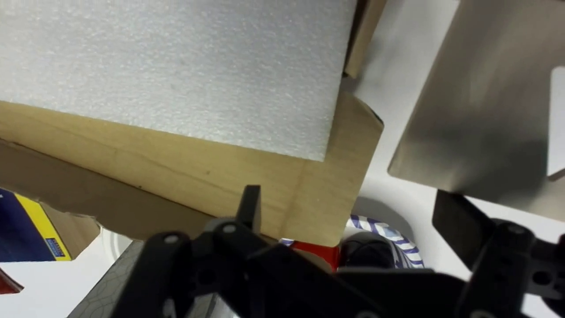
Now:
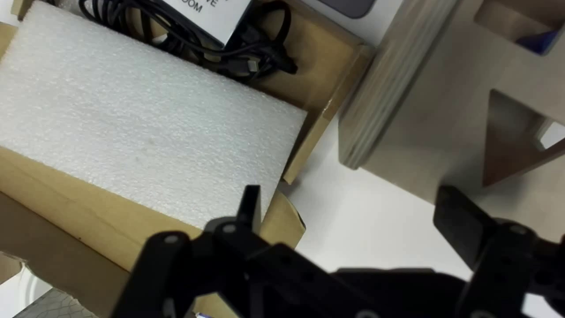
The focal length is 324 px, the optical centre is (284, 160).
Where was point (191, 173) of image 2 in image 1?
[237, 89]
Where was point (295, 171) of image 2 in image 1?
[358, 61]
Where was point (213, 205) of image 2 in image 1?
[271, 120]
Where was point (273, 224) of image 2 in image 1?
[343, 128]
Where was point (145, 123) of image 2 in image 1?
[170, 41]
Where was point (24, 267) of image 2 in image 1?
[100, 225]
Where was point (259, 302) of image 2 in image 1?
on the gripper
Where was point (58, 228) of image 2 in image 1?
[116, 180]
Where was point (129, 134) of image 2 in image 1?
[156, 59]
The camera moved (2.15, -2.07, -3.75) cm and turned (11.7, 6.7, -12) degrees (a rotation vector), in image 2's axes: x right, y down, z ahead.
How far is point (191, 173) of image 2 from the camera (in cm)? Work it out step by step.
In image 1: (237, 89)
Lens distortion: small
Without the rotation = (237, 89) rotated by (-11.7, -6.7, 12) degrees = (208, 143)
Shift in y = 143 - 173 = -30 px
Pixels from centre = 143 - 160 = -17 px
Depth = (focal length * move down - pixels from centre * move ahead) / shift = (324 * (-2.07) - (-17) * (-3.75)) / (-30) = (-670.68 - 63.75) / (-30) = -734.43 / (-30) = 24.5 cm
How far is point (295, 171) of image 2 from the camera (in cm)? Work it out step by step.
In image 1: (358, 61)
Lens distortion: small
Without the rotation = (358, 61) rotated by (-11.7, -6.7, 12) degrees = (328, 143)
Shift in x = 328 - 295 = 33 px
Pixels from centre = 328 - 284 = 44 px
Depth = (focal length * move right - pixels from centre * move ahead) / shift = (324 * 2.15 - 44 * (-3.75)) / 33 = (696.6 - (-165)) / 33 = 861.6 / 33 = 26.1 cm
